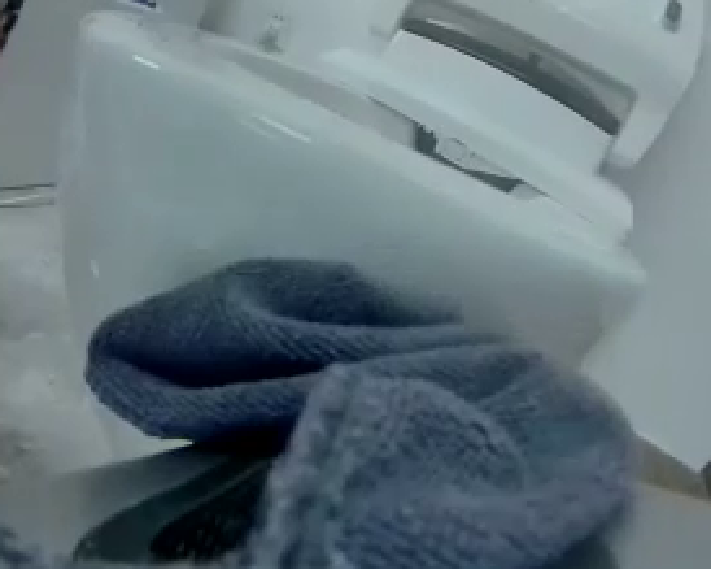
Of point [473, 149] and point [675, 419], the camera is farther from point [675, 419].
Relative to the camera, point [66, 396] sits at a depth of 39.4 cm.
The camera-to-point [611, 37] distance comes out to 35.0 cm.
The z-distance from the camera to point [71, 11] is 47.0 cm.
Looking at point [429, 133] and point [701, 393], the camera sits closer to point [429, 133].
